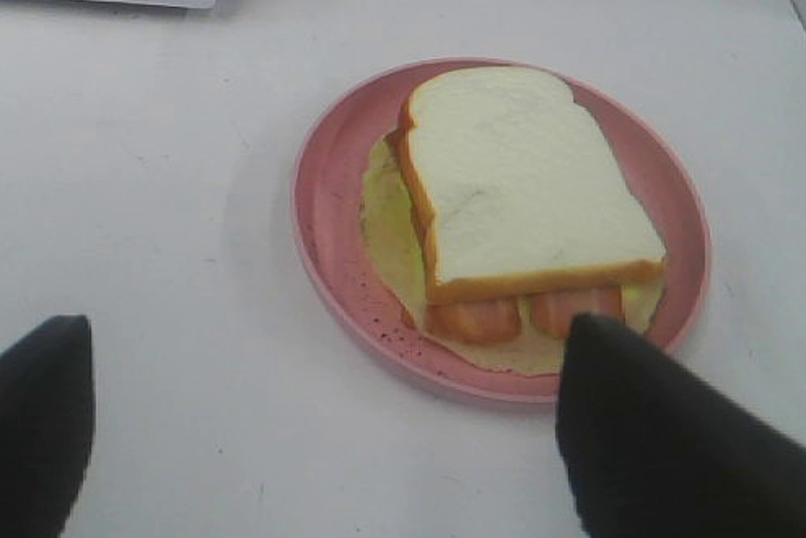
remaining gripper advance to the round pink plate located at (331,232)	11 in
